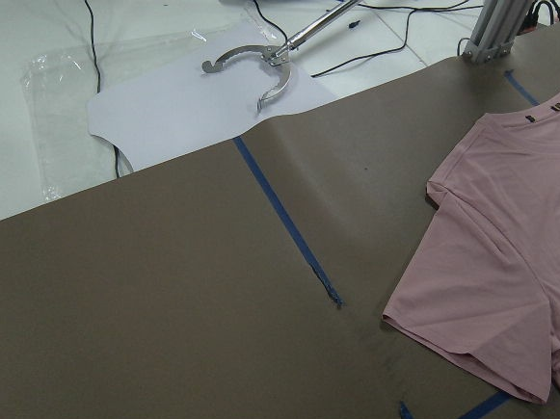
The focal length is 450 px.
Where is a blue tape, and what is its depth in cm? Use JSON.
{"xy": [249, 159], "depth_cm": 54.1}
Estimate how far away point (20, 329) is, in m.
0.42
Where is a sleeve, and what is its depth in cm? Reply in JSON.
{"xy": [469, 299], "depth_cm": 46.5}
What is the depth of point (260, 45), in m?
0.78
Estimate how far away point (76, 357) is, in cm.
41.3
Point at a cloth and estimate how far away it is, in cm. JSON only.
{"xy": [506, 288], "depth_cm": 47.4}
